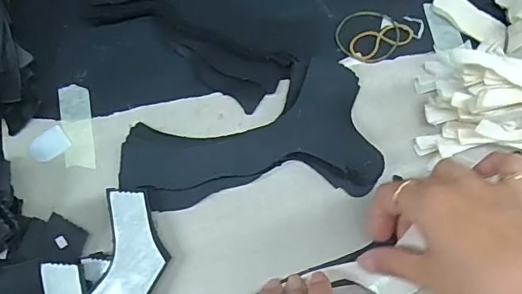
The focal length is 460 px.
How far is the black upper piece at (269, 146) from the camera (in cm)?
35.9
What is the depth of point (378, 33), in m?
0.394
